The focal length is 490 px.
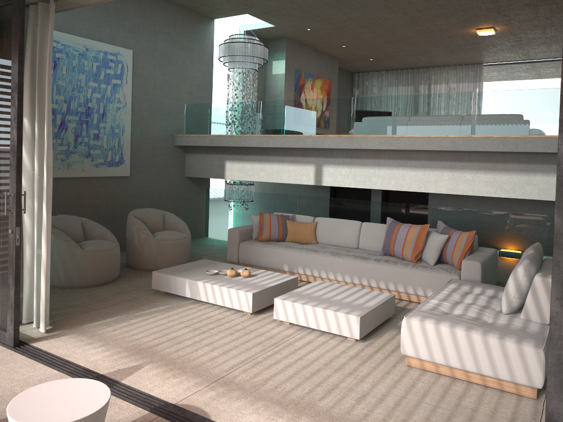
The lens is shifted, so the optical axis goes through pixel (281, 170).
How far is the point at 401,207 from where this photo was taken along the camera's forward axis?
7.35 metres

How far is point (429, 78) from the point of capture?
13.7 metres

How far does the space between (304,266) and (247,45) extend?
483 centimetres

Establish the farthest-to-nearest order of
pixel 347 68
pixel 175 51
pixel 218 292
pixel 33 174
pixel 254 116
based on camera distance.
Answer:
pixel 347 68, pixel 175 51, pixel 254 116, pixel 218 292, pixel 33 174

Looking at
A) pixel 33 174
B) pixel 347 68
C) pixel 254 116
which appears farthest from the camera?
pixel 347 68

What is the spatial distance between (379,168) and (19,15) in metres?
4.85

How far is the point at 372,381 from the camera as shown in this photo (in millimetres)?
3565

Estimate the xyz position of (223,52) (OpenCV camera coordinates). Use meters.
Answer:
(-1.13, -2.30, 9.48)

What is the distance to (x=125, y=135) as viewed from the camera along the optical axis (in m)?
7.84

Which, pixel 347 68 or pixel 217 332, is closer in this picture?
pixel 217 332

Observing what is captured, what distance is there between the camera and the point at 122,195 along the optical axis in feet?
25.9

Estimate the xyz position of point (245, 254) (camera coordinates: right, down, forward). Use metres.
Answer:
(-0.50, 1.18, 6.80)

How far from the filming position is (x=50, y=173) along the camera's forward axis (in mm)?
4358

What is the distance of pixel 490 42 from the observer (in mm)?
10749

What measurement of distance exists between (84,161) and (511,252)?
620 cm

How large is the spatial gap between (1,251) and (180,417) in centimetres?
220

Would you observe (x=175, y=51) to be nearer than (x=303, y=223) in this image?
No

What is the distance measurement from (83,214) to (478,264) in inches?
217

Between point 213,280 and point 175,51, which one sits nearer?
point 213,280

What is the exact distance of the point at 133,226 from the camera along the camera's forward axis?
6743 mm

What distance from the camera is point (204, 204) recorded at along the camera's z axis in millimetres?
9559

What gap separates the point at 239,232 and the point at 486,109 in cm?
367

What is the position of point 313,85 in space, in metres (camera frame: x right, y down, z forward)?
(0.79, -2.09, 11.95)
